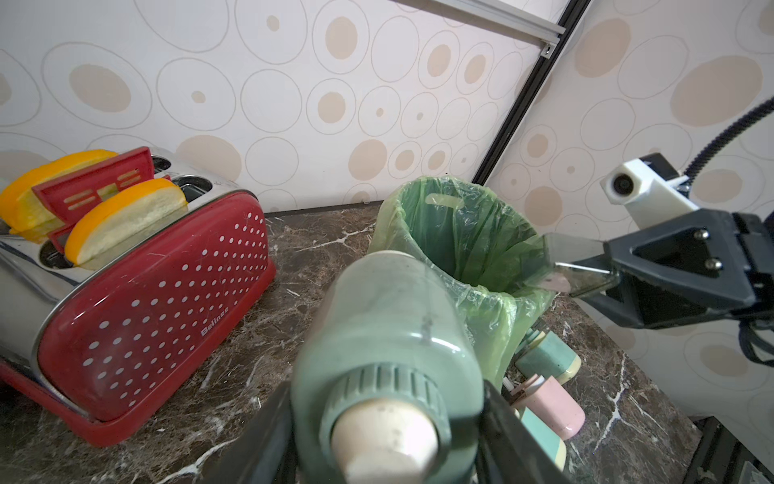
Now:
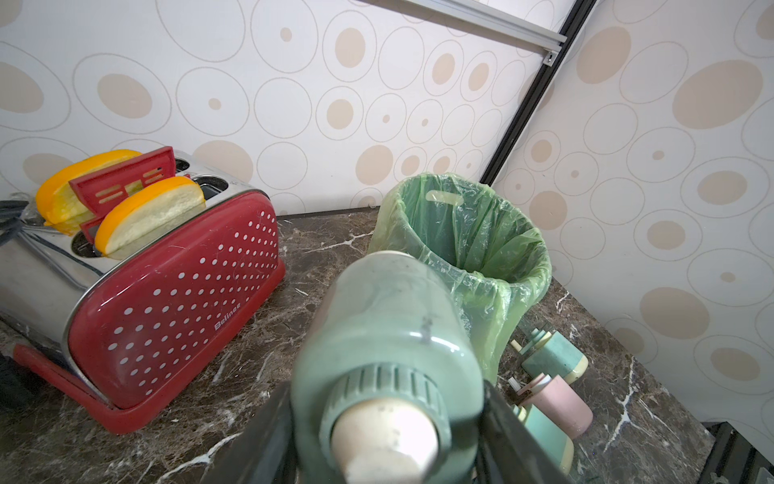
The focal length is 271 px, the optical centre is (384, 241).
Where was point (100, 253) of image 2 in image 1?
[72, 263]
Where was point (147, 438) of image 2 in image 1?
[131, 449]
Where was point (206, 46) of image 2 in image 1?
[187, 36]
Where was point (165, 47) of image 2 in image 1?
[142, 36]
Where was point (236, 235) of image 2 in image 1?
[221, 239]
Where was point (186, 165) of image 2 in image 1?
[168, 164]
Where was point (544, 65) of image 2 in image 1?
[542, 58]
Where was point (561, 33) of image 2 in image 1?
[560, 24]
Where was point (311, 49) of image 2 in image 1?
[300, 39]
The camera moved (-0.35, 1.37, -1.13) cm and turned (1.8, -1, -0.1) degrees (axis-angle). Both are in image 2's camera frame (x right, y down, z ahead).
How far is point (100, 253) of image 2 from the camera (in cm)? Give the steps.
Match in image 1: (72, 263)
Lens distortion: small
Corrected for the turn = (72, 263) rotated by (-1.8, 1, 0.1) degrees = (82, 271)
Parallax in x = 82 − 100 = -18 px
Pixels from centre = 82 − 384 = -302 px
Depth = (focal length × move right − pixels from centre × move ahead) / parallax = (271 × (-0.35) − (-302) × (-1.13)) / (-18) = (-94.85 − 341.26) / (-18) = -436.11 / (-18) = 24.2 cm
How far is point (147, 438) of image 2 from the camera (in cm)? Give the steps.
Match in image 1: (131, 449)
Lens distortion: small, but non-square pixels can throw off triangulation
Depth by eye ≈ 30.3 cm
